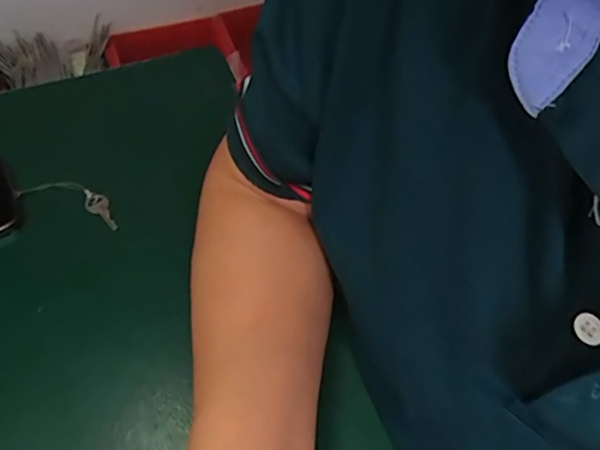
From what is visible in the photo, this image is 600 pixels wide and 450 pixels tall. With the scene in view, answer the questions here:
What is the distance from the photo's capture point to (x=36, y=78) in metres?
1.407

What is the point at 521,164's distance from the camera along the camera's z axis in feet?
0.645

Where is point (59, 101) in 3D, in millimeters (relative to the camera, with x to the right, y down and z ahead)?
(-208, -107, 492)

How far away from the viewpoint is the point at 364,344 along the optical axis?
305 millimetres

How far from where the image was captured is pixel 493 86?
7.81 inches

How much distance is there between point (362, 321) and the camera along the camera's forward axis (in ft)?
0.972

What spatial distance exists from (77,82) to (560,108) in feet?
1.477

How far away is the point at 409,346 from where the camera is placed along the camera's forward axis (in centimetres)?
26.2

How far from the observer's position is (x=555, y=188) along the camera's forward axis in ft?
0.621

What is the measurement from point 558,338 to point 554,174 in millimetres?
60

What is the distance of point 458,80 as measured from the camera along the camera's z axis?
0.683 ft

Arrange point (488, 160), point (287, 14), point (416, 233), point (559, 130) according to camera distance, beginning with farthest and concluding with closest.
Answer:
1. point (287, 14)
2. point (416, 233)
3. point (488, 160)
4. point (559, 130)

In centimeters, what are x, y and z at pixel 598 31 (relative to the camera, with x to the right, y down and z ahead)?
(8.4, -5.4, 16.3)

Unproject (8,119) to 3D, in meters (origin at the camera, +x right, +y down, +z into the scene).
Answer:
(-0.242, -0.087, 0.471)

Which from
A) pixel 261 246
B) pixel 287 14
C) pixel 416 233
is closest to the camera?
pixel 416 233

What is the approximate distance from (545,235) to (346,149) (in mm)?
99

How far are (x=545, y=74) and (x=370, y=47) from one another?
0.298ft

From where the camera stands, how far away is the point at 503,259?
0.212m

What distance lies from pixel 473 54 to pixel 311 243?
0.168 meters

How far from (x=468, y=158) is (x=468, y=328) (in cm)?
7.0

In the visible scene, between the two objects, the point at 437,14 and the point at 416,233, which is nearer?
the point at 437,14

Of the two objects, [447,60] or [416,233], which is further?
[416,233]

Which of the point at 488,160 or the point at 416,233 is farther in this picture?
the point at 416,233
